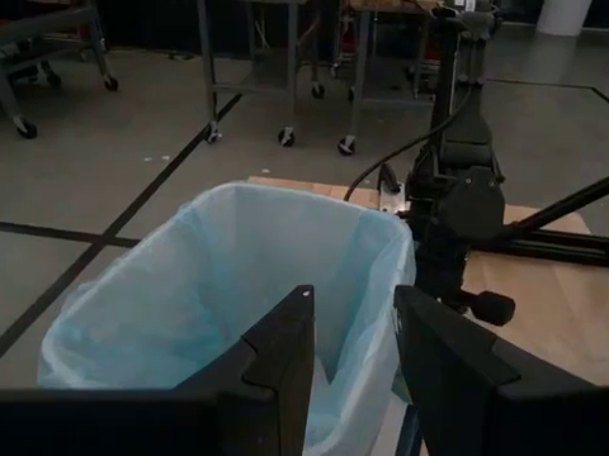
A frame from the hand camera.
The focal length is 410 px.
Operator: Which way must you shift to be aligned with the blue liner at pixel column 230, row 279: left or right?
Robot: left
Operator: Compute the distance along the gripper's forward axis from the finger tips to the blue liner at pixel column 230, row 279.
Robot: approx. 239 millimetres
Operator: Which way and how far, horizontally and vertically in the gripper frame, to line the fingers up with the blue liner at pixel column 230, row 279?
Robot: 93 millimetres left, then 112 millimetres down
